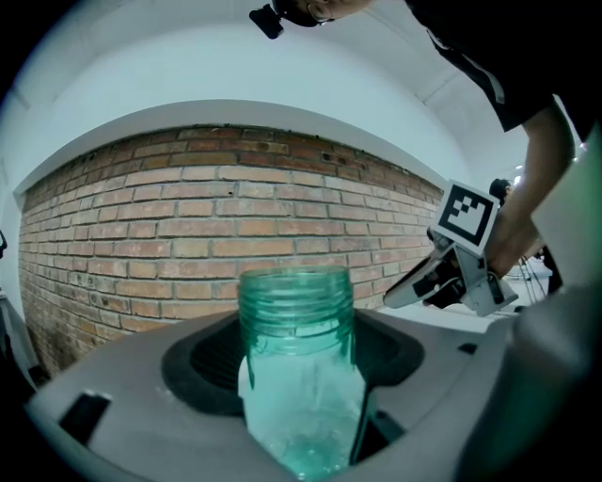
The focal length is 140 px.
How far is the spot at pixel (393, 200) from me, looking through this camera (centimeters)?
60.8 centimetres
Compare the spot at pixel (272, 297) with the spot at pixel (419, 311): which one is closer to the camera?
the spot at pixel (272, 297)
Say how far the spot at pixel (209, 244) is from the spot at pixel (263, 344). Answer in centimeters.
37.8 centimetres
Please tell me the depth of the spot at pixel (209, 244) as seen from the camera. Answer in centimeters.
35.7 centimetres
how far apart the spot at pixel (403, 294) and the spot at pixel (406, 148)
Answer in centimeters.
71.4 centimetres
Please tell me the depth of the spot at pixel (406, 148) as seen from the camera. Answer in centimeters.
50.1 centimetres
